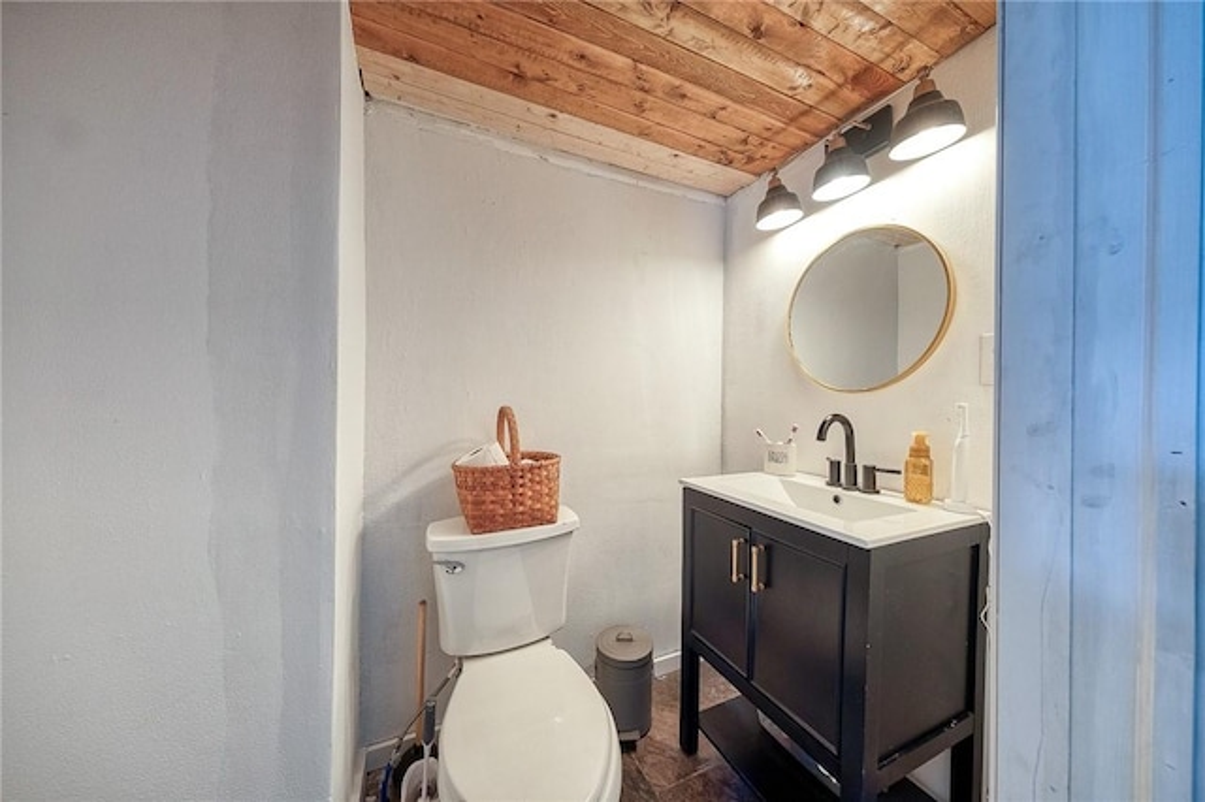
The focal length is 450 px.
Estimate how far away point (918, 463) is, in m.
1.193
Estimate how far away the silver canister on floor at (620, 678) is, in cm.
145.1
